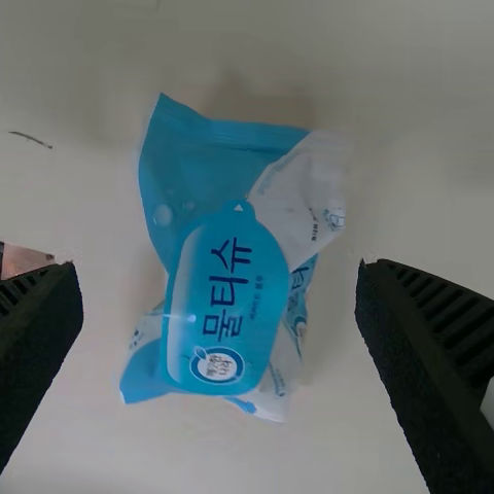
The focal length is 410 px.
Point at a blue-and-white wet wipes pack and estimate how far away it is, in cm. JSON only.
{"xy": [243, 200], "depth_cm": 14.9}
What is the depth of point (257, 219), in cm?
14.6
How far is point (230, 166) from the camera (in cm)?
15.9
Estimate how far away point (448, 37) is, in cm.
18.3
